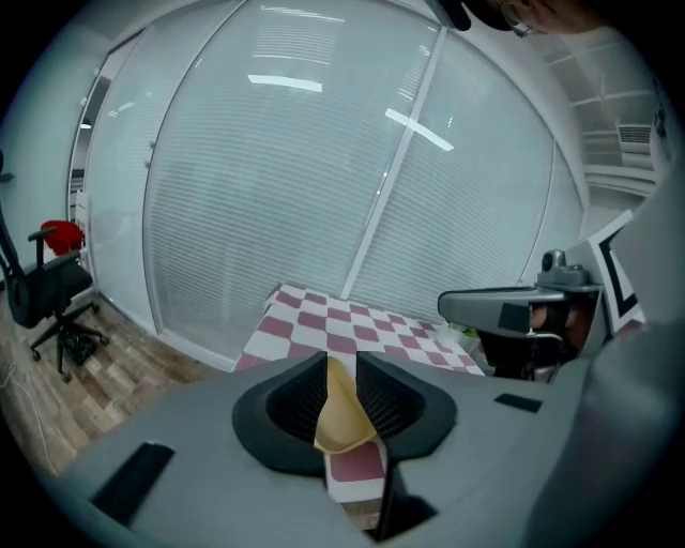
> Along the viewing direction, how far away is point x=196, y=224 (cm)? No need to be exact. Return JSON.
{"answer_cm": 51}
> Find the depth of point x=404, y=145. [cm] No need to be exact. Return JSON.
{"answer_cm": 47}
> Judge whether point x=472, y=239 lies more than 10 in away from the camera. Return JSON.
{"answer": true}
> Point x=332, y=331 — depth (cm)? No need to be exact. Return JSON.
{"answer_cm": 45}
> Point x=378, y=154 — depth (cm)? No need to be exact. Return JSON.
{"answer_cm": 51}
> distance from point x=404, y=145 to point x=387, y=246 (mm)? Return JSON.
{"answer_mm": 394}
